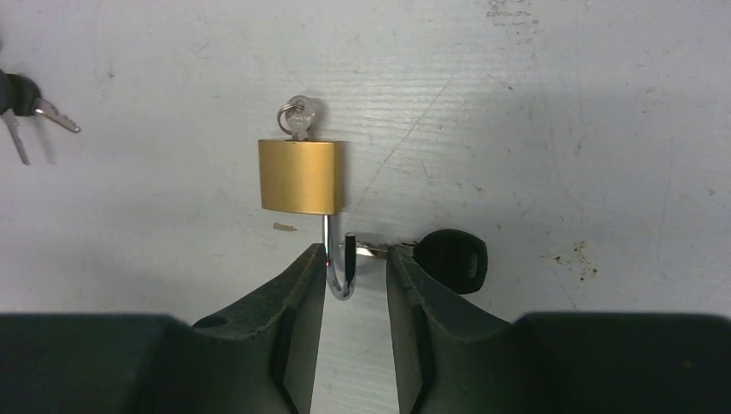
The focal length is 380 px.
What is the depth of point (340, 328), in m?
0.18
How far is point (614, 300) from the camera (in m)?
0.14
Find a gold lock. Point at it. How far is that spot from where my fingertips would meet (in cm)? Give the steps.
Where the fingertips would meet: at (355, 252), depth ~ 14.9 cm
Gold lock: at (300, 164), depth ~ 15.6 cm
Ahead = object depth - fingertip depth = 15.6 - 14.9 = 0.7 cm
Right of the fingertips ~ -2.3 cm
Down from the fingertips ~ -3.6 cm
Total distance = sqrt(ahead**2 + right**2 + down**2) = sqrt(0.7**2 + (-2.3)**2 + (-3.6)**2) = 4.3 cm
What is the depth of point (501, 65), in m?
0.14
